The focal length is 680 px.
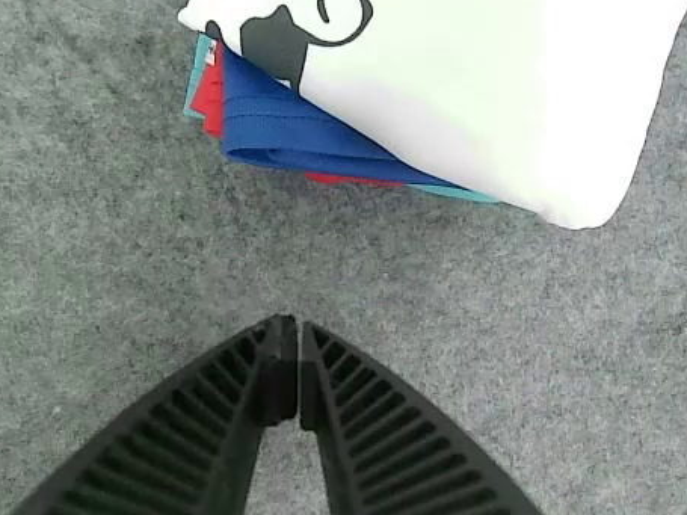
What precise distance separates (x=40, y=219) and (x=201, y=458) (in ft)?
0.631

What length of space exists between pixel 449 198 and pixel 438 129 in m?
0.088

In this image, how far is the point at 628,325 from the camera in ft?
1.001

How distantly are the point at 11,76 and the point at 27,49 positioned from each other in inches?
0.46

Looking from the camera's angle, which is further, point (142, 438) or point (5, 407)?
point (5, 407)

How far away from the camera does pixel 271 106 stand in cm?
20.8

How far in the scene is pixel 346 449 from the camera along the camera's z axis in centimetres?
9.8

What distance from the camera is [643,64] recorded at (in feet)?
0.660

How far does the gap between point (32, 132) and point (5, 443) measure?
11.7cm

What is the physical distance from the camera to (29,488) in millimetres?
265

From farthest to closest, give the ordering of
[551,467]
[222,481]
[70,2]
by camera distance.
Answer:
[551,467] > [70,2] > [222,481]

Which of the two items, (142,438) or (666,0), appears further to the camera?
(666,0)

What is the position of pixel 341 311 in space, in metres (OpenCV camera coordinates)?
(-0.001, 0.022, 0.280)

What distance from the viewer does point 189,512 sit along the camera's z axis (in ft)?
0.273

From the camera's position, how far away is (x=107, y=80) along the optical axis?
0.834ft

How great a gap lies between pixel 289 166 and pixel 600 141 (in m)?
0.097

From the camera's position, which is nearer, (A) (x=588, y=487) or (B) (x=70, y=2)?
(B) (x=70, y=2)

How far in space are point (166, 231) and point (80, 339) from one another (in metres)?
0.052

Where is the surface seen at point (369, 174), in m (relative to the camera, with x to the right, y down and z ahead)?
(0.008, -0.027, 0.220)

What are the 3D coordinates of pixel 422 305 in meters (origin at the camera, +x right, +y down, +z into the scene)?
(0.033, 0.020, 0.287)

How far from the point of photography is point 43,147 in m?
0.253

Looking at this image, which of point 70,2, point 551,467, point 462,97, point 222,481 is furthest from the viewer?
point 551,467

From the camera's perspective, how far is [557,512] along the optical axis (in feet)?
1.010
